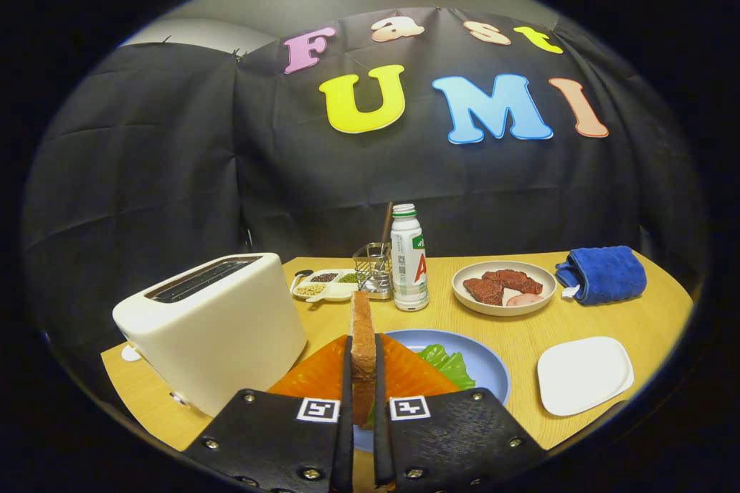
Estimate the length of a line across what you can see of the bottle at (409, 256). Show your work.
True size ≈ 5.7 cm
Edges: (390, 258), (425, 256)
Size in the image = √((425 − 390)² + (258 − 256)²) = 35 px
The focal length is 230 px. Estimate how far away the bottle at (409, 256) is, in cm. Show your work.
Depth = focal length × true size / size in the image = 230 × 5.7 / 35 = 37.5 cm
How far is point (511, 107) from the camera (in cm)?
47.5
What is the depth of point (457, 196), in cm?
62.3
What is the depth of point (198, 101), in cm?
58.0
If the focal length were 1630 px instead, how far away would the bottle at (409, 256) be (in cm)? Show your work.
Depth = focal length × true size / size in the image = 1630 × 5.7 / 35 = 265.5 cm
